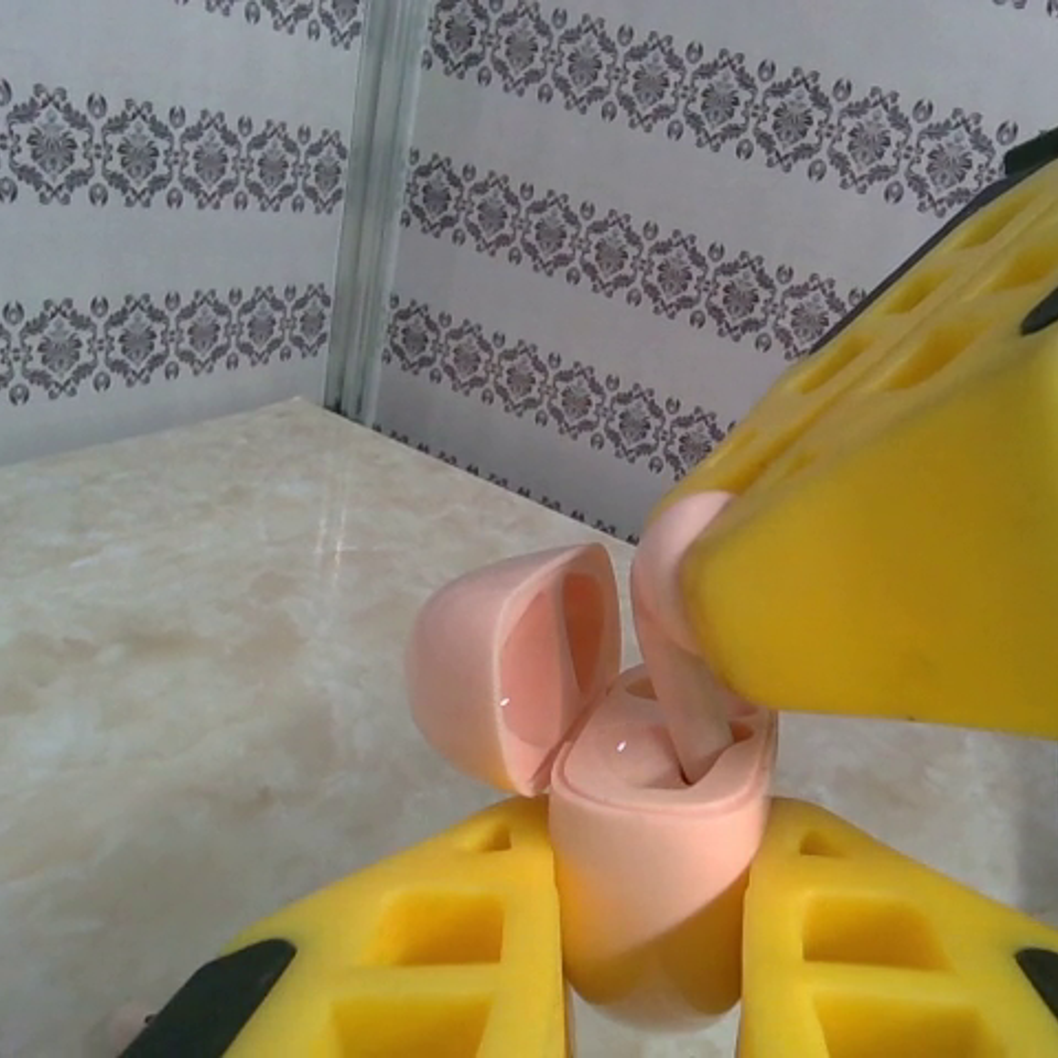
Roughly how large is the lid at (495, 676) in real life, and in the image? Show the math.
Physical span ≈ 2.4 cm
Edge pixels: (446, 758), (576, 547)
Span in the image = √((576 - 446)² + (758 - 547)²) = 248 px
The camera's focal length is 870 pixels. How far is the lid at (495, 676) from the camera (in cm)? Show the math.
Distance = focal length · physical span / span in the image = 870 · 2.4 / 248 = 8.4 cm
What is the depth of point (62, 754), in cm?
37.8
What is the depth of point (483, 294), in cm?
78.9
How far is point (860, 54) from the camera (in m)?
0.61
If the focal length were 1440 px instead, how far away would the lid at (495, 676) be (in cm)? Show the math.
Distance = focal length · physical span / span in the image = 1440 · 2.4 / 248 = 13.9 cm
